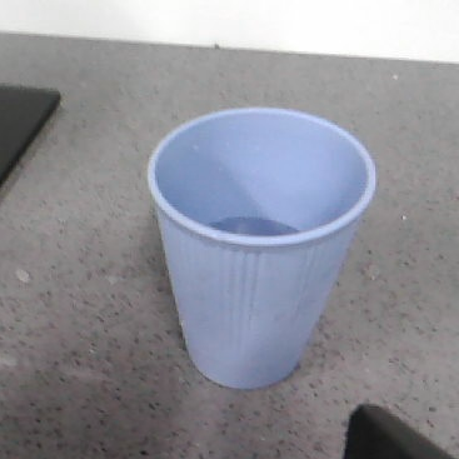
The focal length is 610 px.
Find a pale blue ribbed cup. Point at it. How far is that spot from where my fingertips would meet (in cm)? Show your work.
Where the fingertips would meet: at (167, 453), depth ≈ 11.7 cm
Pale blue ribbed cup: at (260, 263), depth ≈ 20.8 cm
Forward = object depth - fingertip depth = 20.8 - 11.7 = 9.1 cm
Right of the fingertips ≈ 3.2 cm
Down from the fingertips ≈ -4.0 cm
Straight-line distance = √(forward² + right² + down²) = √(9.1² + 3.2² + (-4.0)²) = 10.4 cm
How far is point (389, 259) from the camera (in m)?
0.340
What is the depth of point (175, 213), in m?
0.210
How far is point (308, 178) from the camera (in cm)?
25.9
